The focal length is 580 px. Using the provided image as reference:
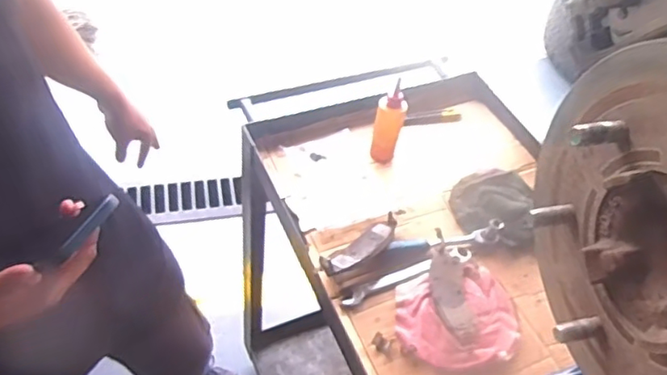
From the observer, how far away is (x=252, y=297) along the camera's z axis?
1.29m

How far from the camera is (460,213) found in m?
0.90

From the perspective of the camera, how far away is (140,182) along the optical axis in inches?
75.03

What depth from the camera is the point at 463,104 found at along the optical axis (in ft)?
3.42

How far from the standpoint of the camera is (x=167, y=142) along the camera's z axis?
196.7 centimetres

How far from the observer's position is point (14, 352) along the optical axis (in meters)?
0.82

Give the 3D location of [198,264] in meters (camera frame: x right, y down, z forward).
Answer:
(-0.439, 0.250, 1.896)

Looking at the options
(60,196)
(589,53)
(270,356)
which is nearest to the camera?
(589,53)

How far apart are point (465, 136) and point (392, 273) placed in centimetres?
34.7

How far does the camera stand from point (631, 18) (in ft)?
1.15

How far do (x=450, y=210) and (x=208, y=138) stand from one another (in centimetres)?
128.2

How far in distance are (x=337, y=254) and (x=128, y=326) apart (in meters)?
0.35

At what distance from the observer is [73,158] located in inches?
25.69

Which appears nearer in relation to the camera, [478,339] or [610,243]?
[610,243]

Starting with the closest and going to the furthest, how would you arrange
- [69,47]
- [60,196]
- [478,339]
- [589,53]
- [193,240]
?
[589,53]
[60,196]
[478,339]
[69,47]
[193,240]

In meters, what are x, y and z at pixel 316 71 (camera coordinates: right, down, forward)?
(-0.057, -0.399, 2.013)

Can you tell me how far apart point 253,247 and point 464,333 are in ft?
1.66

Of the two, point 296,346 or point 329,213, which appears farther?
point 296,346

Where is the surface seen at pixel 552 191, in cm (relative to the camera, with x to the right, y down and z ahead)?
(14.1, 0.3, 37.7)

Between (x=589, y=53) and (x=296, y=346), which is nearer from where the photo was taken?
(x=589, y=53)

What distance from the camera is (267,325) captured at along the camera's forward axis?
148.9cm

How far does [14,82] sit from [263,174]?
15.79 inches

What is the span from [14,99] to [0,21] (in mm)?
73
